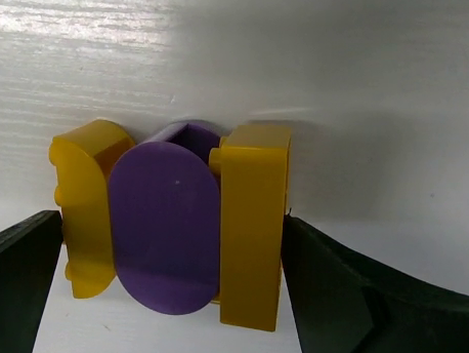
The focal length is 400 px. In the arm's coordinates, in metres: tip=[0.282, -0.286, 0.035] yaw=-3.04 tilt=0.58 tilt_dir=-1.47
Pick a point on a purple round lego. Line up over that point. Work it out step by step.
Purple round lego: pixel (165, 197)
Going straight down, the gripper lands at: (168, 223)
Offset right in the image ≈ 0.001 m
Offset up in the image ≈ 0.015 m
Image right, in the arm's axes = (cos(yaw), sin(yaw)) = (cos(-3.04), sin(-3.04)) = (-0.995, -0.101)
Image up, in the arm's axes = (-sin(yaw), cos(yaw)) = (0.101, -0.995)
Move = offset right × image right + offset up × image up = 0.001 × (-0.995, -0.101) + 0.015 × (0.101, -0.995) = (0.001, -0.015) m
Target = tip + move = (0.282, -0.286) + (0.001, -0.015) = (0.283, -0.301) m
Length of the move = √(0.001² + (-0.015)²) = 0.015 m
Lined up to begin with (within 0.02 m)? 0.015 < 0.02, so yes
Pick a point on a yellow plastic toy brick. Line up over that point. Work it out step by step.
Yellow plastic toy brick: pixel (85, 153)
Going straight down, the gripper lands at: (168, 223)
Offset right in the image ≈ -0.026 m
Offset up in the image ≈ 0.028 m
Image right, in the arm's axes = (cos(yaw), sin(yaw)) = (cos(-3.04), sin(-3.04)) = (-0.995, -0.101)
Image up, in the arm's axes = (-sin(yaw), cos(yaw)) = (0.101, -0.995)
Move = offset right × image right + offset up × image up = -0.026 × (-0.995, -0.101) + 0.028 × (0.101, -0.995) = (0.029, -0.025) m
Target = tip + move = (0.282, -0.286) + (0.029, -0.025) = (0.311, -0.311) m
Length of the move = √(0.029² + (-0.025)²) = 0.038 m
Lined up to begin with (within 0.02 m)? 0.038 ≥ 0.02, so no
